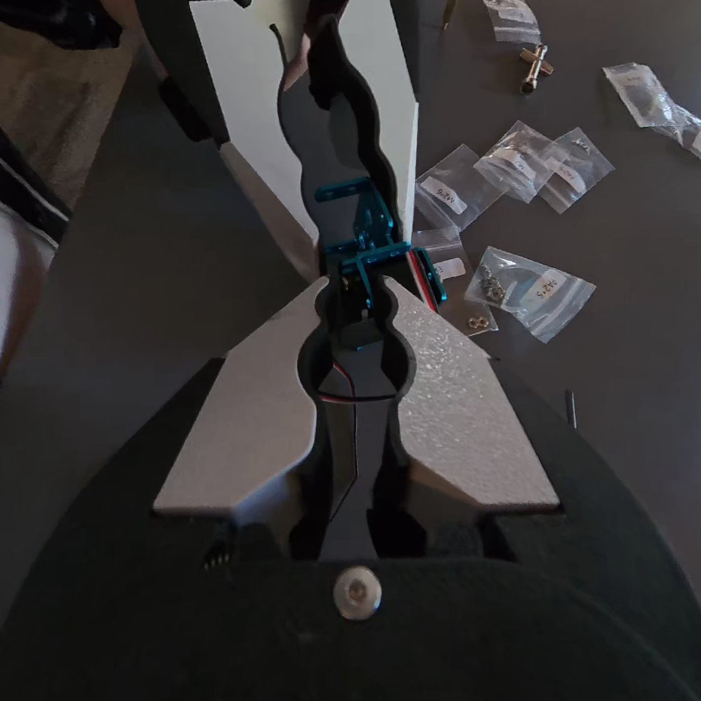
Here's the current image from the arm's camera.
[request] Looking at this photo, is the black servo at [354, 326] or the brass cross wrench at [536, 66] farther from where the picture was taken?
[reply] the brass cross wrench
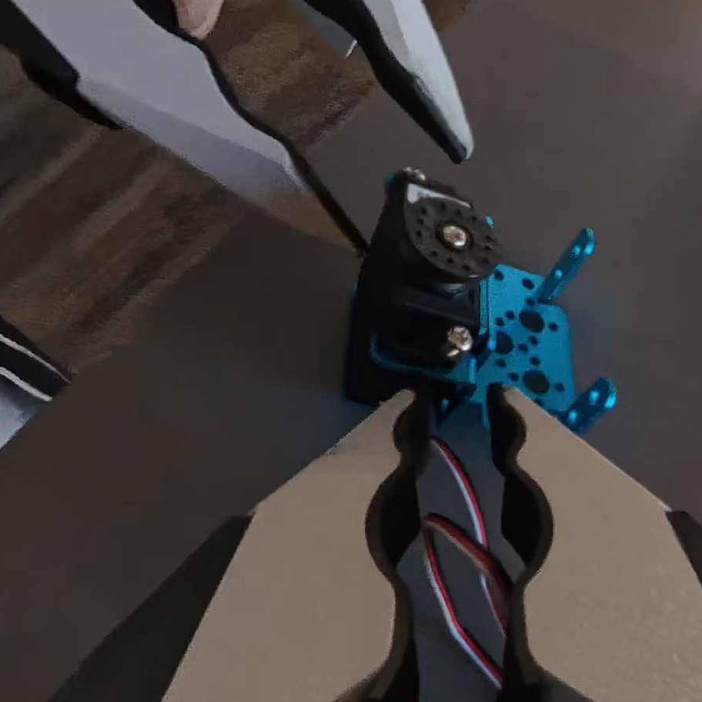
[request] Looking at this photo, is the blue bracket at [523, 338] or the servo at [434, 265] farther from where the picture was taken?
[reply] the blue bracket
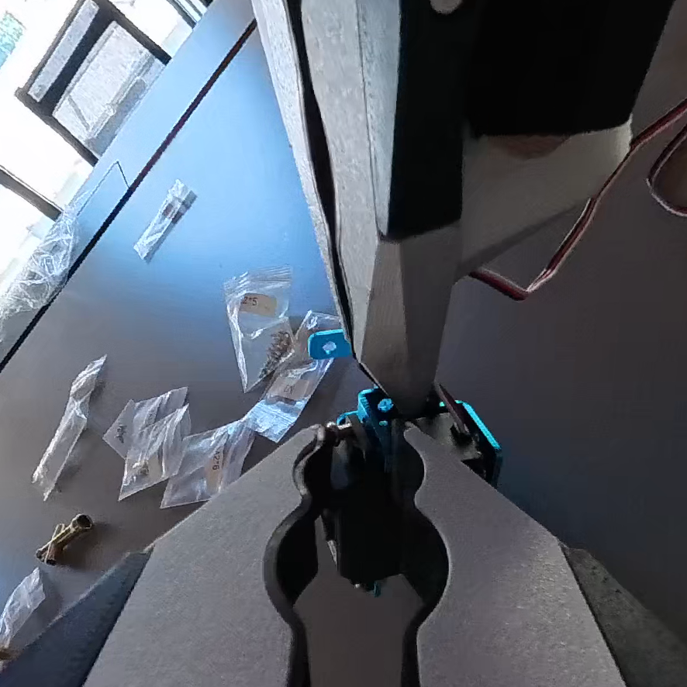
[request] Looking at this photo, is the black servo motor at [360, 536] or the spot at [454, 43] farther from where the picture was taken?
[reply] the black servo motor at [360, 536]
